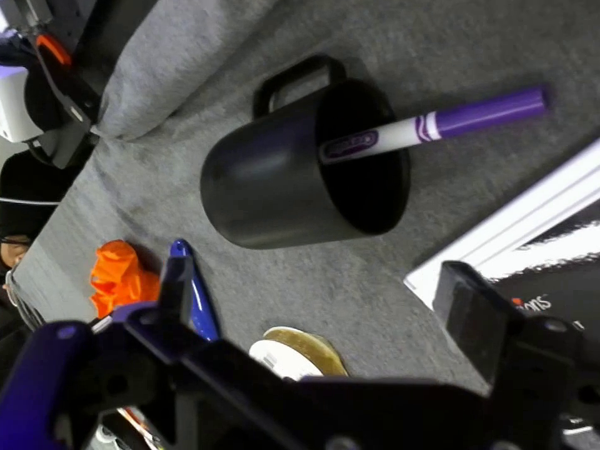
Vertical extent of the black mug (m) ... 0.08
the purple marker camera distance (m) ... 0.23
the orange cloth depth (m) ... 0.49
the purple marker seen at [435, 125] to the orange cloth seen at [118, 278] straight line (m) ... 0.36
